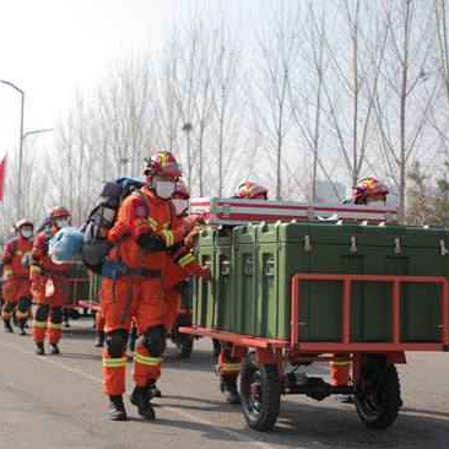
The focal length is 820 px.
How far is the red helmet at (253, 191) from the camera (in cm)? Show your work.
Endpoints: (235, 192), (267, 193)
Actual size ≈ 35.9 cm
Size in pixels = √((267 - 235)² + (193 - 192)²) = 32 px
Distance from the camera = focal length · actual size / size in pixels = 820 · 35.9 / 32 = 919.9 cm
